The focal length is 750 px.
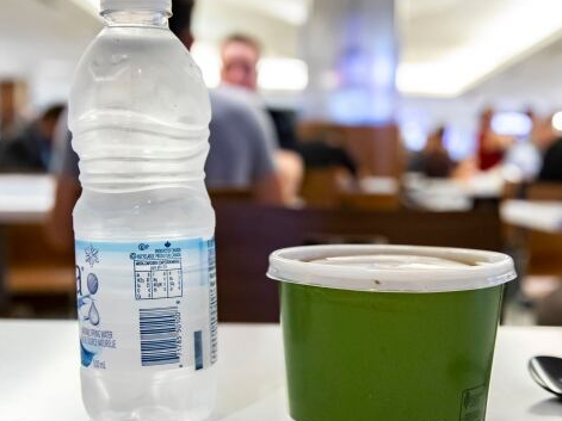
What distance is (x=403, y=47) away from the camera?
1365 centimetres

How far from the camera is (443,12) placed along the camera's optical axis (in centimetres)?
998

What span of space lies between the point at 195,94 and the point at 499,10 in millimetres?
9799

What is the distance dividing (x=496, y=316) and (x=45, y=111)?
4891mm

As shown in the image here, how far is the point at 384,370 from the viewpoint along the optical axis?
0.52 metres

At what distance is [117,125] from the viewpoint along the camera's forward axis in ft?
2.01

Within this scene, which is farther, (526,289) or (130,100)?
(526,289)

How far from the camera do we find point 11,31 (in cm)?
1080

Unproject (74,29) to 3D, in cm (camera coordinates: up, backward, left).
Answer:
(243, -1037, 275)

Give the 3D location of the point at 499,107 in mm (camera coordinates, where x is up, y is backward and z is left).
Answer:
(2823, -20141, -5988)

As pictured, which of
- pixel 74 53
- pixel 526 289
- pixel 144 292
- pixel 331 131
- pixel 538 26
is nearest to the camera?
pixel 144 292

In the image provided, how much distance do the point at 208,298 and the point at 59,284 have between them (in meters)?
2.37

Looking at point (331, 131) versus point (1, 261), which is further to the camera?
point (331, 131)

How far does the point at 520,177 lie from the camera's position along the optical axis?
796 centimetres

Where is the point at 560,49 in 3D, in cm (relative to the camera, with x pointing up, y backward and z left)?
(234, -1056, -403)

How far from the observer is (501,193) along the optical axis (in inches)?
171

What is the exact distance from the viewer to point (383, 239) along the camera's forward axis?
4.09ft

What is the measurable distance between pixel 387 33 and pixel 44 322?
25.3 ft

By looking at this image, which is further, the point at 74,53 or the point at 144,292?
the point at 74,53

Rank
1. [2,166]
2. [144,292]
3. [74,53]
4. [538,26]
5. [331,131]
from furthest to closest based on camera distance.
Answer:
1. [74,53]
2. [538,26]
3. [331,131]
4. [2,166]
5. [144,292]

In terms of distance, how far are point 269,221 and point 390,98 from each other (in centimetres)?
723

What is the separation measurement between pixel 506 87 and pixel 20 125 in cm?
1284

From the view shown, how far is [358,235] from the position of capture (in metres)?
1.24
